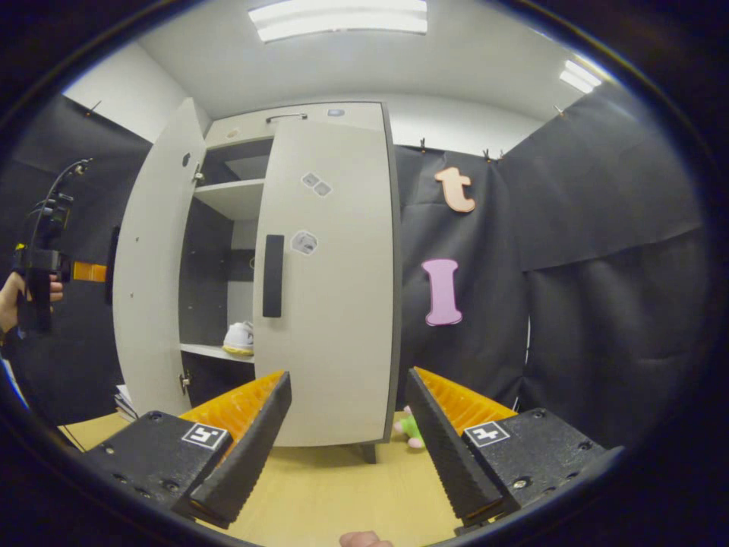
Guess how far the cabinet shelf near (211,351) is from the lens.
16.6 in
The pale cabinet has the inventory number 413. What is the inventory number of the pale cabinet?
The pale cabinet's inventory number is 413.
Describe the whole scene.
A two-jawed gripper with orange and black fingers points toward a pale cabinet that has a white shoe-like item on one of its shelves. Black fabric covers much of the walls, with an orange letter t and a pinkish-purple letter I hanging on the right. At the left edge, a hand holds another dark device with an orange part.
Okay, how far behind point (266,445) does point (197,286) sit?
17.5 in
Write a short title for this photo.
Gripper facing a pale cabinet
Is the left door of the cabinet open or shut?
Open
